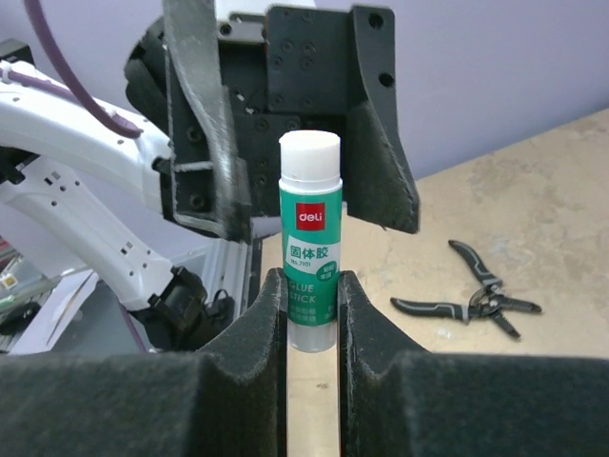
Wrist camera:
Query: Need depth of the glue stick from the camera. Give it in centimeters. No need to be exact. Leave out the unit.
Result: 12
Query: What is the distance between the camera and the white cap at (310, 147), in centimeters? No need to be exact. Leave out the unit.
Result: 11
